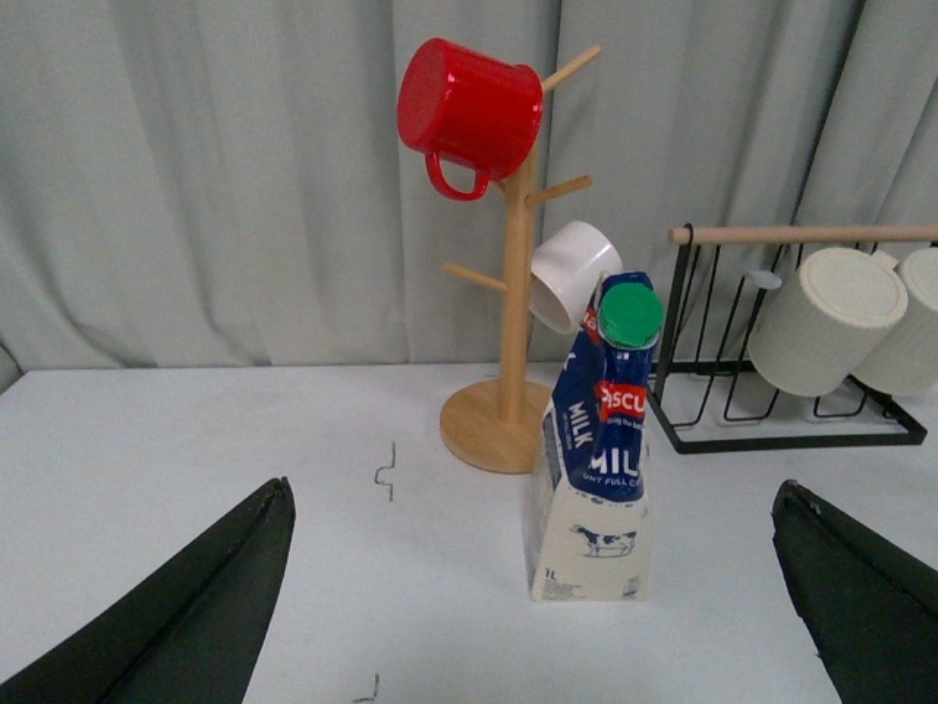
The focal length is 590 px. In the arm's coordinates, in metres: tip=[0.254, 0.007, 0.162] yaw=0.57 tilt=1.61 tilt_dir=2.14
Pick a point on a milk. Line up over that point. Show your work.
Milk: at (600, 456)
Where the gripper would land: below the picture
Offset right in the picture ≈ 0.059 m
Offset up in the picture ≈ 0.159 m
Picture right, in the arm's axes = (cos(yaw), sin(yaw)) = (cos(0.57), sin(0.57)) = (0.842, 0.540)
Picture up, in the arm's axes = (-sin(yaw), cos(yaw)) = (-0.540, 0.842)
Move = offset right × picture right + offset up × picture up = 0.059 × (0.842, 0.540) + 0.159 × (-0.540, 0.842) = (-0.036, 0.166) m
Target = tip + move = (0.254, 0.007) + (-0.036, 0.166) = (0.218, 0.173) m
Distance to move = √((-0.036)² + 0.166²) = 0.170 m
Lined up before the move (within 0.02 m)? 0.170 ≥ 0.02, so no
